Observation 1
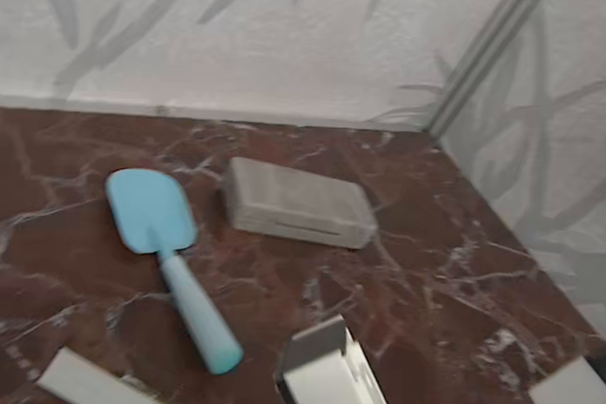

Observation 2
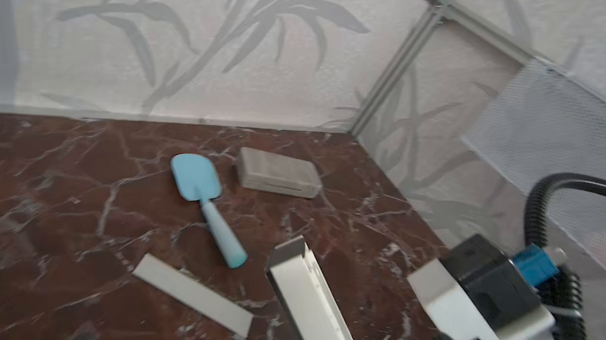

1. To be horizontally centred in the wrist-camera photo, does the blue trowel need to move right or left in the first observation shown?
right
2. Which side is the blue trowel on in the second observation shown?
left
